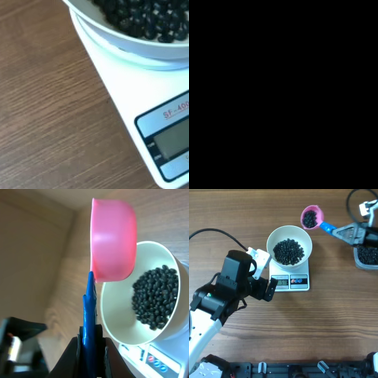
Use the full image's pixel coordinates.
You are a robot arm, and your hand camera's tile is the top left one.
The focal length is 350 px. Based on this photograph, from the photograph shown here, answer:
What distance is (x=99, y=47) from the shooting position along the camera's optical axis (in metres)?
0.28

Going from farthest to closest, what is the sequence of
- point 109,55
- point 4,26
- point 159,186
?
point 4,26, point 109,55, point 159,186

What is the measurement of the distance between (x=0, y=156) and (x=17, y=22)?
11.4cm

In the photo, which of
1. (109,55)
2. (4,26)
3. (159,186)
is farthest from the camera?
(4,26)

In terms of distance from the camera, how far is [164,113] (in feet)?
0.87

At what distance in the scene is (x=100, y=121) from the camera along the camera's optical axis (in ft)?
0.96

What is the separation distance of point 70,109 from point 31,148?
0.04 m

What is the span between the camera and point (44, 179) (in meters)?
0.29

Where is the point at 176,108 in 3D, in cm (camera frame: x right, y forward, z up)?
(6.3, 26.5, -1.1)

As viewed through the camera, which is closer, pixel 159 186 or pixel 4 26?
pixel 159 186

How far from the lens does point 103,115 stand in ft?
0.96

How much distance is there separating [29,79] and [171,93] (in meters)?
0.12

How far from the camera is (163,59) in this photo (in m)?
0.23

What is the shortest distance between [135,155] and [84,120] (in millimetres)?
50

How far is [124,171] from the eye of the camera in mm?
279

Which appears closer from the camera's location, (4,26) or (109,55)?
(109,55)

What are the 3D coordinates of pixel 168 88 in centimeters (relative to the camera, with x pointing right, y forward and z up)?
(5.8, 26.8, 0.5)

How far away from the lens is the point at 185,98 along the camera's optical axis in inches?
10.44

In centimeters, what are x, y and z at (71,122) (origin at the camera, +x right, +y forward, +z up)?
(-1.7, 29.6, -2.3)

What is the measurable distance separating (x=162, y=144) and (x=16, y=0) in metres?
0.18

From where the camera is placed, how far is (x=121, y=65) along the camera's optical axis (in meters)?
0.28

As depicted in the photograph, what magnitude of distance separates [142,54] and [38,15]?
13.6 centimetres

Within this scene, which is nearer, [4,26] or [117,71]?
[117,71]
